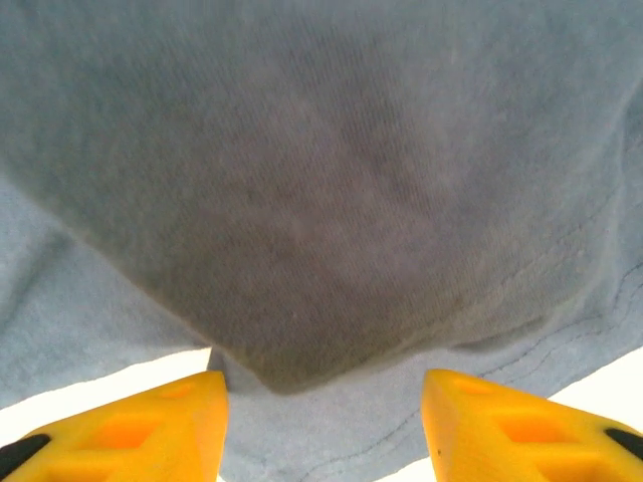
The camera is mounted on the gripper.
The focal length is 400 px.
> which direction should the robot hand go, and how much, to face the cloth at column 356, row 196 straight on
That's 0.007m to the right and 0.044m up.
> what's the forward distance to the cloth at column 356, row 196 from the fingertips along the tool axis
0.013m more.
